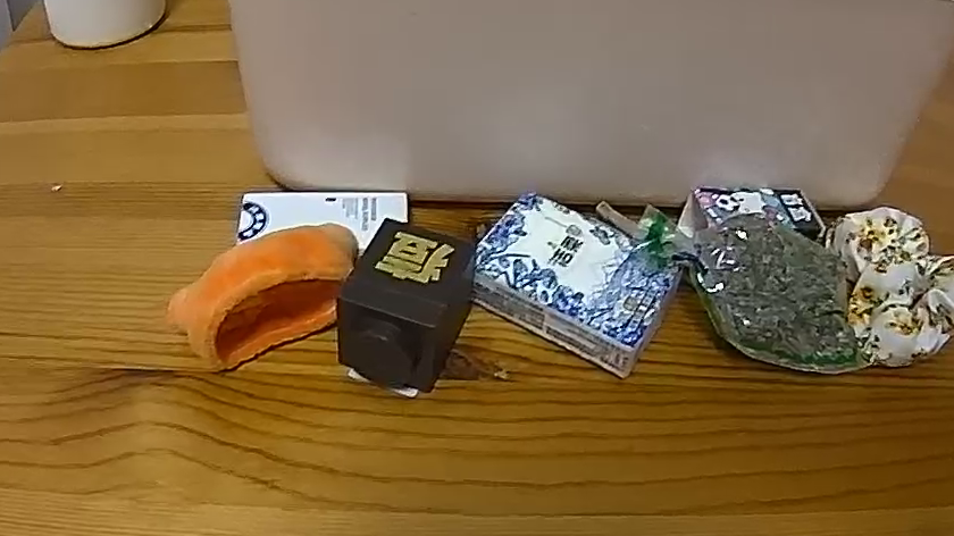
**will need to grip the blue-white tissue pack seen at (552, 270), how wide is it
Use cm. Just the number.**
6.4

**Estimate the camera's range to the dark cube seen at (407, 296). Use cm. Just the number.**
24.9

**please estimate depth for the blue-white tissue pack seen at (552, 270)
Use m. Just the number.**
0.270

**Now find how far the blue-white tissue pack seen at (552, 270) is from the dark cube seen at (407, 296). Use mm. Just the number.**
54

